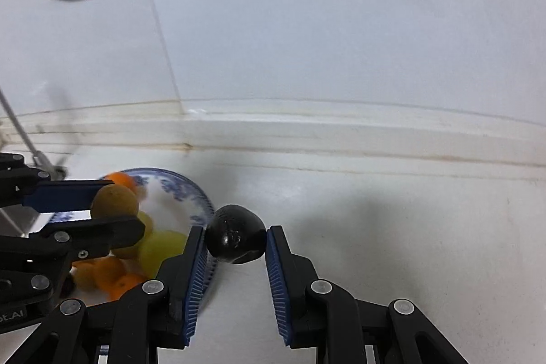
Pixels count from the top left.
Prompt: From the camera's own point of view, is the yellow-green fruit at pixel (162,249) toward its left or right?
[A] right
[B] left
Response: B

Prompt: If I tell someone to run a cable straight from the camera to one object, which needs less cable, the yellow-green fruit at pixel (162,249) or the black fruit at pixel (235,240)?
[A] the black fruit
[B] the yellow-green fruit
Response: A

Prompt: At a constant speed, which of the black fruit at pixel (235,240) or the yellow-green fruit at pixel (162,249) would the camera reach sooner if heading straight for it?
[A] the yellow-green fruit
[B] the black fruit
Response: B

